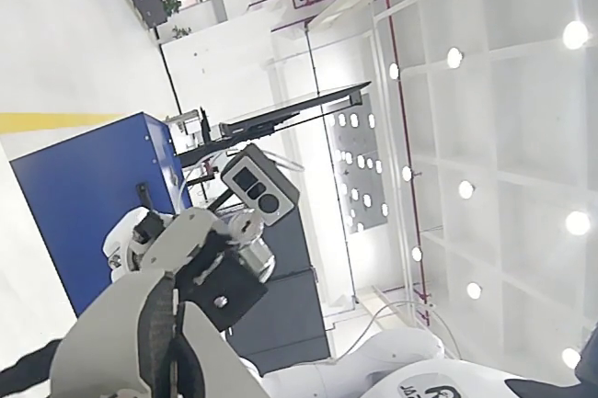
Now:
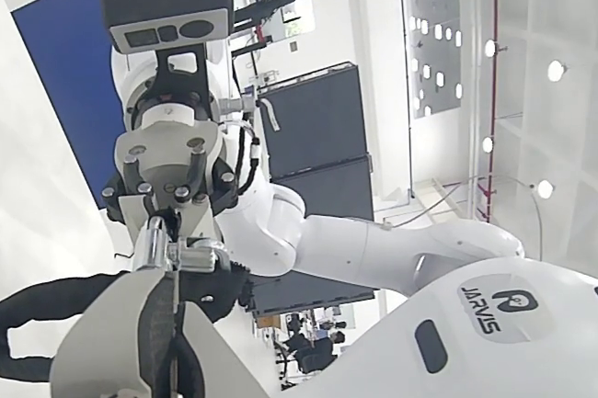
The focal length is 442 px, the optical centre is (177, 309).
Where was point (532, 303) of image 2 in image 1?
[456, 396]
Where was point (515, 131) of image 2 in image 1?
[439, 242]
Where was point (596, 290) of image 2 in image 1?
[506, 382]
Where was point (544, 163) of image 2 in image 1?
[468, 267]
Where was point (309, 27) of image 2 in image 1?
hidden
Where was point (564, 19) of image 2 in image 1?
[466, 148]
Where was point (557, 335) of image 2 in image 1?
out of view
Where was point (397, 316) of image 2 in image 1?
out of view
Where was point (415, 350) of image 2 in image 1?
out of view
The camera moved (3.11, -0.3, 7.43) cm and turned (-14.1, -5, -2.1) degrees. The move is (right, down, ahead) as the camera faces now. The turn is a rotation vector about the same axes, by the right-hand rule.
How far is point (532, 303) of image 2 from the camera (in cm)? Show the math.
Match in image 1: (456, 396)
Lens distortion: too large to triangulate
Estimated depth ≈ 36.5 cm
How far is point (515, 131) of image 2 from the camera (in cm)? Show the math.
Match in image 1: (439, 242)
Lens distortion: too large to triangulate
Estimated depth ≈ 541.9 cm
